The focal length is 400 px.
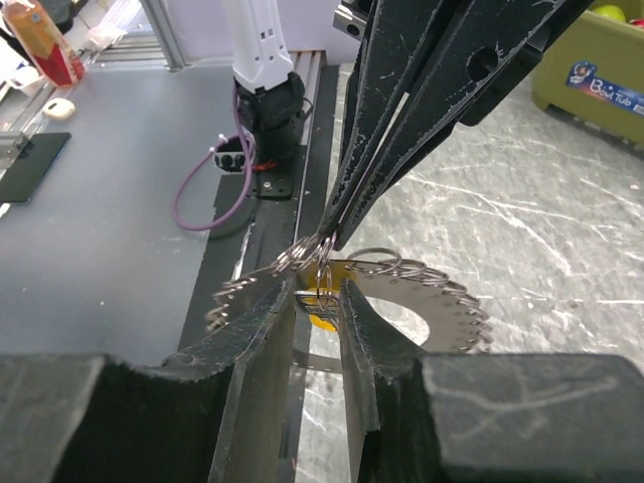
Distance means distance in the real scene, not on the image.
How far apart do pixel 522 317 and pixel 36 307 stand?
60.4 cm

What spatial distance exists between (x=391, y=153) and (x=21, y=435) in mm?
118

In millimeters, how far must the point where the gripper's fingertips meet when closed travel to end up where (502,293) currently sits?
388

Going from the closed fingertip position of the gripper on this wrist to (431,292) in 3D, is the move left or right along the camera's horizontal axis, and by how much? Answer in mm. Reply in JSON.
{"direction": "right", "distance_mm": 48}

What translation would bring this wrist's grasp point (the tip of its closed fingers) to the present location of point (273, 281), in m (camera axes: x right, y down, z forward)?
(-0.019, 0.000, 0.024)

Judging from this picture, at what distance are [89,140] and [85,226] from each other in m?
0.208

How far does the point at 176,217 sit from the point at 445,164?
406 mm

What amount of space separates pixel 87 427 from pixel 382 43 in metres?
0.118

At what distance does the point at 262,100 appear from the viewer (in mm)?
505

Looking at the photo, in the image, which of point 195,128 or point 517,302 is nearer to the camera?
point 517,302

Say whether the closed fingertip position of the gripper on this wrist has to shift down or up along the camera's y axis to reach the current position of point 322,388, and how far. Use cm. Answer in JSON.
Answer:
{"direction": "down", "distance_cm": 14.2}

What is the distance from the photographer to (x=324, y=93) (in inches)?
28.95

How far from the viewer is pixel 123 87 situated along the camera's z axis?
2.583 ft

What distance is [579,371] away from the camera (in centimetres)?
3.3

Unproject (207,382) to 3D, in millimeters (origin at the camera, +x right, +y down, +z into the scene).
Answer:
(-17, 20, 56)

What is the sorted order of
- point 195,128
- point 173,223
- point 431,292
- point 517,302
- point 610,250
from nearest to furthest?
1. point 431,292
2. point 517,302
3. point 610,250
4. point 173,223
5. point 195,128

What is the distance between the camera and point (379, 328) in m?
0.096

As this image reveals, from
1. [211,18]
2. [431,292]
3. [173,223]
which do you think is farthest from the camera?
[211,18]

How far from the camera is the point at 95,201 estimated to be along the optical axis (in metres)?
0.608

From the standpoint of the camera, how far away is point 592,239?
1.651 ft

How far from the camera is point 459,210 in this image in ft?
1.793

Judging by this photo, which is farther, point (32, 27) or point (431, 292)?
point (32, 27)

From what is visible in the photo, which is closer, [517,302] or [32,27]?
[517,302]

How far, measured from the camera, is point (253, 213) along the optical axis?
1.863 feet

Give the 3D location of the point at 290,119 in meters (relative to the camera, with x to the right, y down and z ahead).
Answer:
(-0.058, -0.178, 0.584)

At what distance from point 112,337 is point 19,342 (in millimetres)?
118

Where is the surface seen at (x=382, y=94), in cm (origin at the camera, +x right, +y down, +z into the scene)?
(1.7, -4.6, 12.4)
